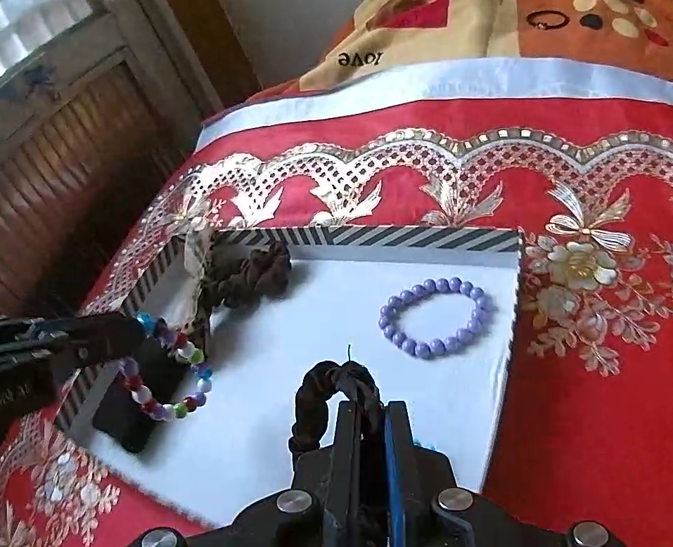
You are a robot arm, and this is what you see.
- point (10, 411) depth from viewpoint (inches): 4.0
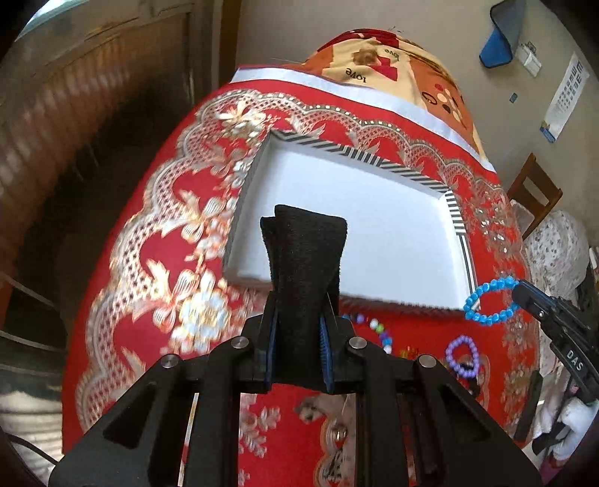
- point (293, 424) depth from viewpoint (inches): 6.8
